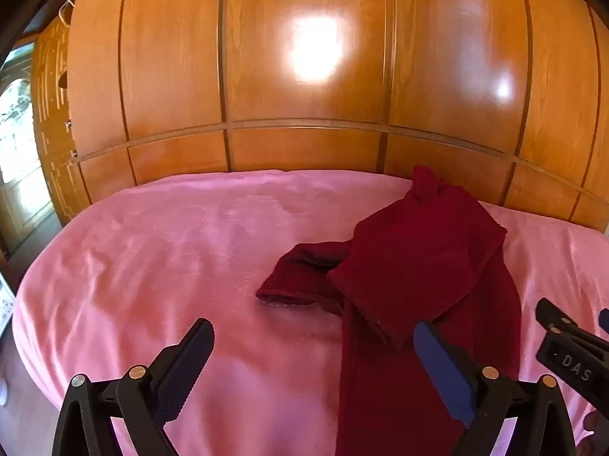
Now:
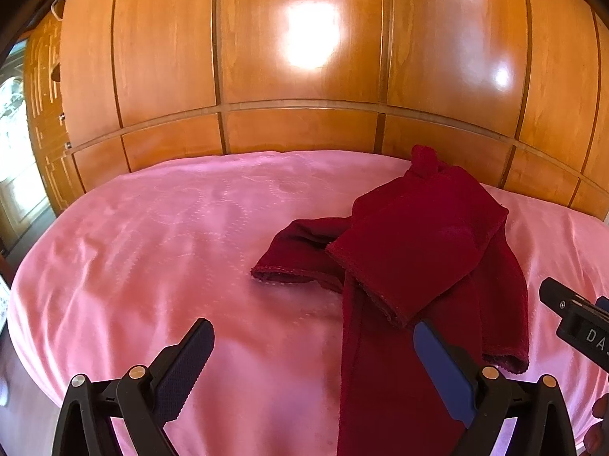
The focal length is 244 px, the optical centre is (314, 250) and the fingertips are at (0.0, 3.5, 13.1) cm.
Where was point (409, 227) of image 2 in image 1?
[408, 253]
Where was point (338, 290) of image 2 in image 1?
[338, 313]
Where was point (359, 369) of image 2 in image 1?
[356, 387]
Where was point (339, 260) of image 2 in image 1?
[339, 287]
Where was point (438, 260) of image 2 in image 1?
[434, 286]
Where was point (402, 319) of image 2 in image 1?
[397, 342]
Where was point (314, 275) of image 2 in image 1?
[315, 298]
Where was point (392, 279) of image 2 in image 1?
[389, 305]
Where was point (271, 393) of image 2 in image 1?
[273, 408]
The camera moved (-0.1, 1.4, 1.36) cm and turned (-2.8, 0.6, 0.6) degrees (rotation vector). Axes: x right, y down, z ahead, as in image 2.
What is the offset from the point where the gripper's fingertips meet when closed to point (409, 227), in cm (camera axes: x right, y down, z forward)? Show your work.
Match in image 1: (408, 253)
Lens distortion: too large to triangulate
Estimated depth: about 22.3 cm
Right of the camera: about 9.2 cm
Down from the camera: about -2.2 cm
From the fingertips = (right, down, depth) - fingertips = (9.2, -2.2, 22.3) - (0.0, 3.5, 13.1) = (9.2, -5.7, 9.2) cm
Between the fingers? no
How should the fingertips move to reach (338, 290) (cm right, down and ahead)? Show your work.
Match in image 1: (338, 313)
Lens distortion: too large to triangulate
Estimated depth: about 24.4 cm
Right of the camera = (x - centre x) * depth / focal length = (338 - 314) * 24.4 / 244 = 2.4 cm
Down from the camera = (y - centre y) * depth / focal length = (290 - 250) * 24.4 / 244 = 4.0 cm
From the fingertips = (right, down, depth) - fingertips = (2.4, 4.0, 24.4) - (0.0, 3.5, 13.1) = (2.4, 0.5, 11.3) cm
Between the fingers? no
